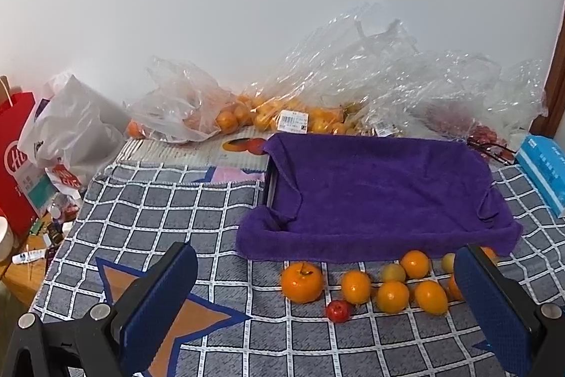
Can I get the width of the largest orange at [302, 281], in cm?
4.3 cm
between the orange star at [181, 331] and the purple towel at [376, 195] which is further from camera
the purple towel
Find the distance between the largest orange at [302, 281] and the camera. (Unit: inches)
11.0 in
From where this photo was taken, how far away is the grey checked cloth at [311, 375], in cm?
22.2 cm
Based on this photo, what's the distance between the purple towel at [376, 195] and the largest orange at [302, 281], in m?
0.187 m
